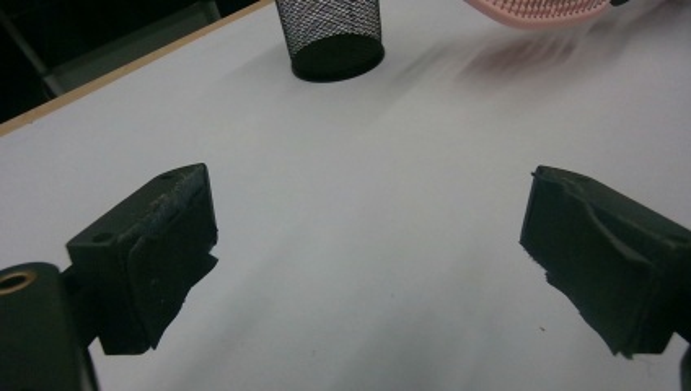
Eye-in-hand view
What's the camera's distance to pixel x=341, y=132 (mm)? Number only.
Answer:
236
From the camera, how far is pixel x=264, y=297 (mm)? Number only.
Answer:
154
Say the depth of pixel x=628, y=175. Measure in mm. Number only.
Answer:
171
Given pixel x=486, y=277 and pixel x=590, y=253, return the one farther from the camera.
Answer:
pixel x=486, y=277
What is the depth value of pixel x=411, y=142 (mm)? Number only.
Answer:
217
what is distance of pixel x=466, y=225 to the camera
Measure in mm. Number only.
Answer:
165
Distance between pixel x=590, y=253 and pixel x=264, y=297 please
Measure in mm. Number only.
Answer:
123
